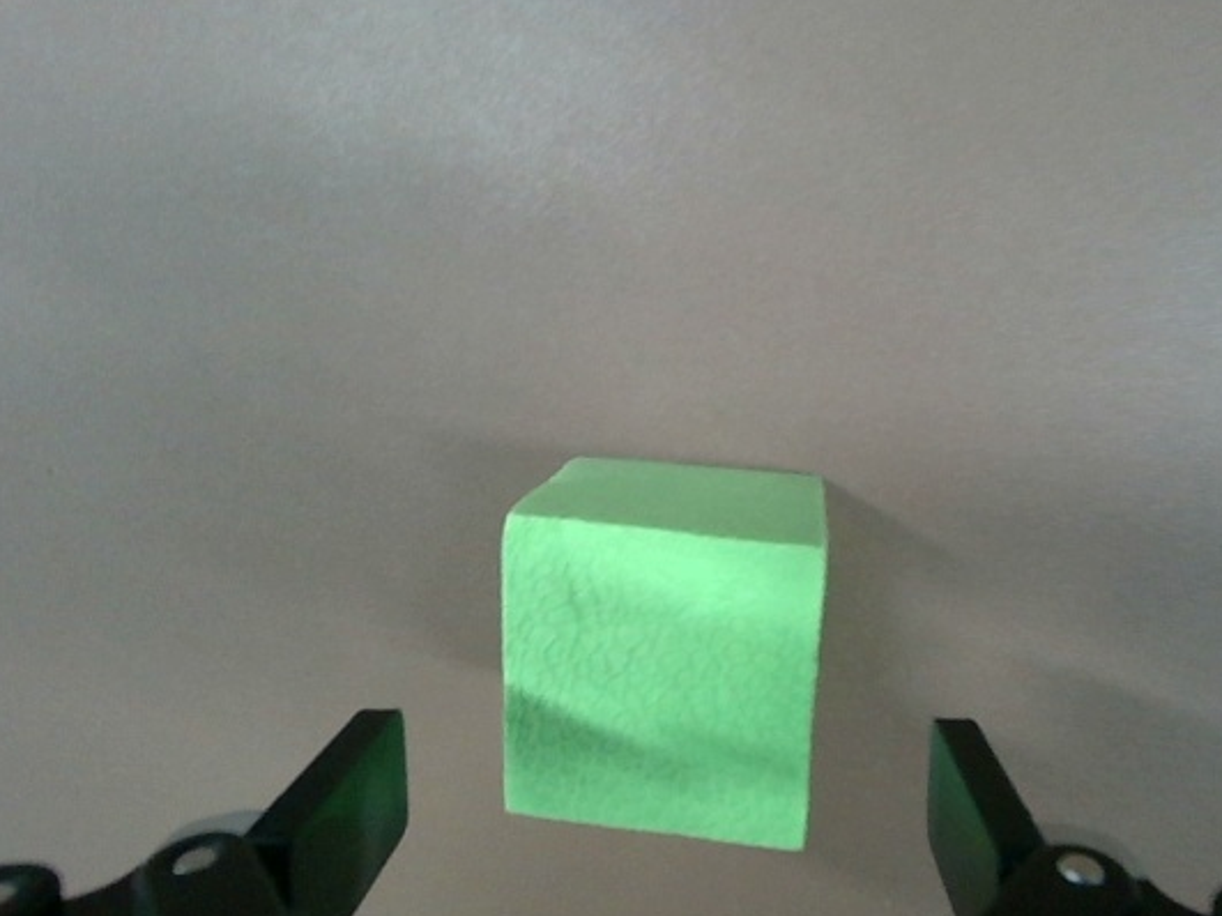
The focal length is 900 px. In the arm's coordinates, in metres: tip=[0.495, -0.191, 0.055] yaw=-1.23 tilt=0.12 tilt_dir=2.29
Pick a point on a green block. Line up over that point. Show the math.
Green block: pixel (659, 647)
Spot straight below the gripper: (670, 757)
Offset right in the image ≈ -0.001 m
Offset up in the image ≈ 0.022 m
Image right, in the arm's axes = (cos(yaw), sin(yaw)) = (cos(-1.23), sin(-1.23)) = (0.334, -0.942)
Image up, in the arm's axes = (-sin(yaw), cos(yaw)) = (0.942, 0.334)
Move = offset right * image right + offset up * image up = -0.001 * (0.334, -0.942) + 0.022 * (0.942, 0.334) = (0.020, 0.008) m
New position = tip + move = (0.495, -0.191) + (0.020, 0.008) = (0.515, -0.183) m
Distance to move = sqrt(0.020^2 + 0.008^2) = 0.022 m
Lined up before the move (within 0.02 m)? 0.022 >= 0.02, so no
